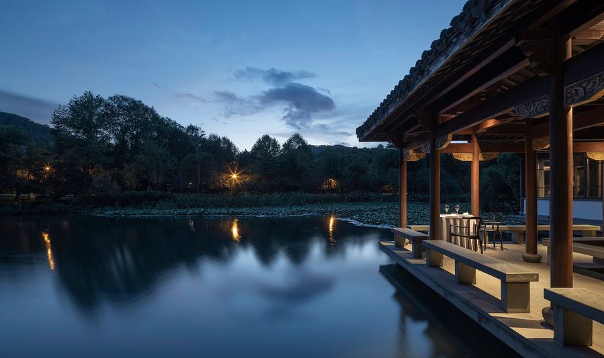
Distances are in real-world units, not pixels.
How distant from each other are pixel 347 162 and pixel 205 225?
23752 millimetres

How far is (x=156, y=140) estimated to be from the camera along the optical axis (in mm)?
42719

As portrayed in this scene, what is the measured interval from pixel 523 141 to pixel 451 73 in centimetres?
541

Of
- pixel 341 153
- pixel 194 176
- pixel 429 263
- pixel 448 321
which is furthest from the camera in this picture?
pixel 341 153

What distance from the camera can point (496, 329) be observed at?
3277mm

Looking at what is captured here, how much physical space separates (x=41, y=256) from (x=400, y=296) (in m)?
9.67

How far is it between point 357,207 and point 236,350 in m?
21.9

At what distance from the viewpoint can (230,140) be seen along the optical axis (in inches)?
1738

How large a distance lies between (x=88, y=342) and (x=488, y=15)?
5467 millimetres

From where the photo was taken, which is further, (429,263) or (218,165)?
(218,165)

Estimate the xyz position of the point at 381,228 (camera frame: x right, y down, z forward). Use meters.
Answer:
(3.38, 2.08, 14.41)

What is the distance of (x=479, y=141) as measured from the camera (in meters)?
8.33

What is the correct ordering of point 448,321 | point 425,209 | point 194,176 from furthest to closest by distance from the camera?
1. point 194,176
2. point 425,209
3. point 448,321

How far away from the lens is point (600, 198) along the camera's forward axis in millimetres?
10859

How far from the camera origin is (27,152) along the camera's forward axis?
2719 cm

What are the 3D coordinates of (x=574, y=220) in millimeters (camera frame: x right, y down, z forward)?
(9213, 1409, 11484)

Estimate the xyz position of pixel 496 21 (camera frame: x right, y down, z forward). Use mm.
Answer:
(1671, -1346, 2908)

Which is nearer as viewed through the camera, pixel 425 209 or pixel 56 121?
pixel 425 209

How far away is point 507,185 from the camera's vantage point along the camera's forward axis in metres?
18.0

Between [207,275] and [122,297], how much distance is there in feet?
5.88

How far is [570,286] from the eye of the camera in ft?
9.48

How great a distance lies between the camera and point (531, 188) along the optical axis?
536 centimetres

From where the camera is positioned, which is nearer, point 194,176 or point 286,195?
point 286,195
